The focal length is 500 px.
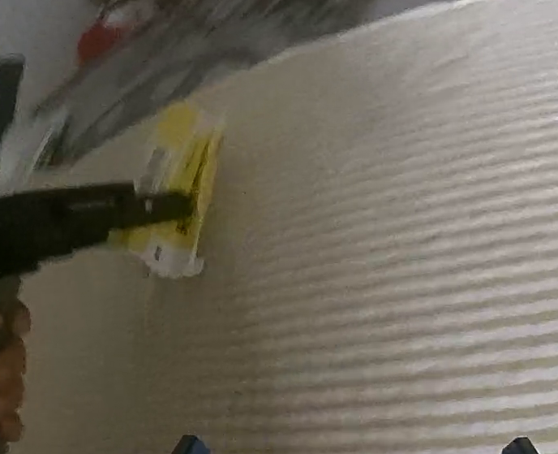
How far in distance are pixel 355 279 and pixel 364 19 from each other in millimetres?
253

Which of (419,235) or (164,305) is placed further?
(164,305)

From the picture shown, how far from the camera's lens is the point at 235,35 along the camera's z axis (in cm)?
51.7

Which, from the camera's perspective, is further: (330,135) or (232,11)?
(232,11)

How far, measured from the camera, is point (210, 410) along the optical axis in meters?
0.253

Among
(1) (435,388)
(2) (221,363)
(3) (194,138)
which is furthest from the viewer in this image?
(3) (194,138)

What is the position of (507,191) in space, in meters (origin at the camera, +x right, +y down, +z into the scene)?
(0.111, -0.021, 0.228)

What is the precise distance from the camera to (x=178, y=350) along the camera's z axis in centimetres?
29.1

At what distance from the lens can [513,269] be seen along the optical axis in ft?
0.669

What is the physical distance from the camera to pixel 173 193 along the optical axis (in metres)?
0.302

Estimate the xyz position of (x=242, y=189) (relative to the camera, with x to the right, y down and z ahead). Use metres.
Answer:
(-0.025, -0.026, 0.340)

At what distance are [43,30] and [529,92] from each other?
1.101 m

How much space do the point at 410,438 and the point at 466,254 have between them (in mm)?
89

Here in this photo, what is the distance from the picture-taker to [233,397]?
25.0 centimetres

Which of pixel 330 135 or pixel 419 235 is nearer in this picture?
pixel 419 235

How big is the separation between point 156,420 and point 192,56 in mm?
414

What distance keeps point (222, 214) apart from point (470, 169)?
165 millimetres

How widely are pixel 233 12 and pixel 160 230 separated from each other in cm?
37.2

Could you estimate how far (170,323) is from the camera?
307mm

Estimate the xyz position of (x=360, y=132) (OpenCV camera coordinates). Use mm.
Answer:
(50, -60, 309)

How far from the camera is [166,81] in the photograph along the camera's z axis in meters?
0.544

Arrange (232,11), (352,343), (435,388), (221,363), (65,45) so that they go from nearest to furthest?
(435,388) < (352,343) < (221,363) < (232,11) < (65,45)

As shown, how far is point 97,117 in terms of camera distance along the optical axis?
616mm
